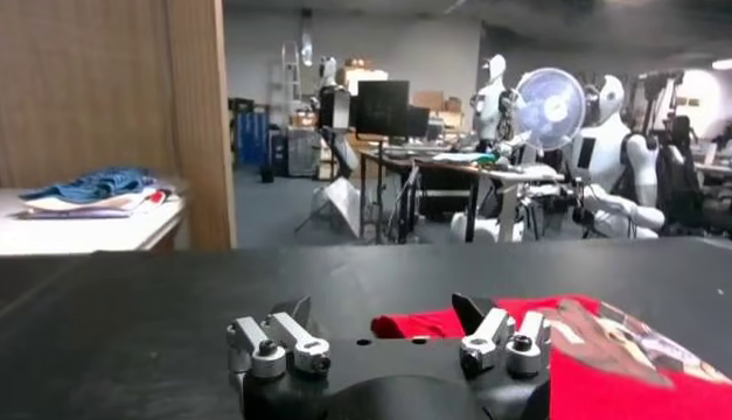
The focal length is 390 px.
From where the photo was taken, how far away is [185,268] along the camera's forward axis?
0.561 metres

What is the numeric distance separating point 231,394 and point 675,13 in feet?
25.322

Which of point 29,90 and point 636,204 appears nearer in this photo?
point 29,90

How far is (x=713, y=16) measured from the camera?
18.265 feet

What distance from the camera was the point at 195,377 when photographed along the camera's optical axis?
333 mm

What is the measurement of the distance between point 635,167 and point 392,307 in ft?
5.784

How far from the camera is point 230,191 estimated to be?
1.038 meters

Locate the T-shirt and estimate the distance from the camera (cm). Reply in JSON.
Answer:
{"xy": [602, 365], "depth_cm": 32.9}

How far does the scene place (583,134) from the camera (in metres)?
1.991

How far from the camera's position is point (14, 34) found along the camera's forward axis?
3.613 ft

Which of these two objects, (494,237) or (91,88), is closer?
(91,88)

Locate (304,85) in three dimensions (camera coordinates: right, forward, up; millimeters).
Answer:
(-1127, 6994, 2259)

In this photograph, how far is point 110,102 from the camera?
1.241m

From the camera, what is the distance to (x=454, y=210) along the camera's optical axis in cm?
417.6

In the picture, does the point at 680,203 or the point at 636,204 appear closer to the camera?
the point at 636,204

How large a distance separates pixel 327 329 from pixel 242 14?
24.537ft

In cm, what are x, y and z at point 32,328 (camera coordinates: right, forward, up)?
(-34.6, 39.5, -12.3)

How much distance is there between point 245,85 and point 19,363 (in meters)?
7.251
